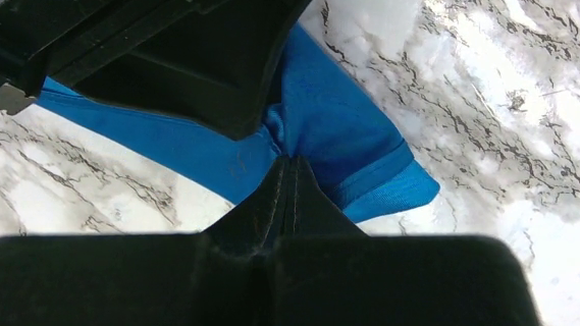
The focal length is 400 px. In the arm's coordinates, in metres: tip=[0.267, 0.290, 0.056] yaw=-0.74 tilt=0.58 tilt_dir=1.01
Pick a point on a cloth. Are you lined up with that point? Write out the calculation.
Cloth: at (324, 120)
Spot straight below the gripper: (305, 128)
Offset right in the picture ~ 0.011 m
Offset up in the picture ~ 0.016 m
Picture right, in the arm's axes = (cos(yaw), sin(yaw)) = (cos(-0.74), sin(-0.74)) = (0.738, -0.674)
Picture up, in the arm's axes = (-sin(yaw), cos(yaw)) = (0.674, 0.738)
Move = offset right * picture right + offset up * picture up = 0.011 * (0.738, -0.674) + 0.016 * (0.674, 0.738) = (0.019, 0.004) m
New position = tip + move = (0.267, 0.290) + (0.019, 0.004) = (0.286, 0.294) m
Distance to move = sqrt(0.019**2 + 0.004**2) = 0.019 m
Lined up (within 0.02 m)? 0.019 < 0.02, so yes
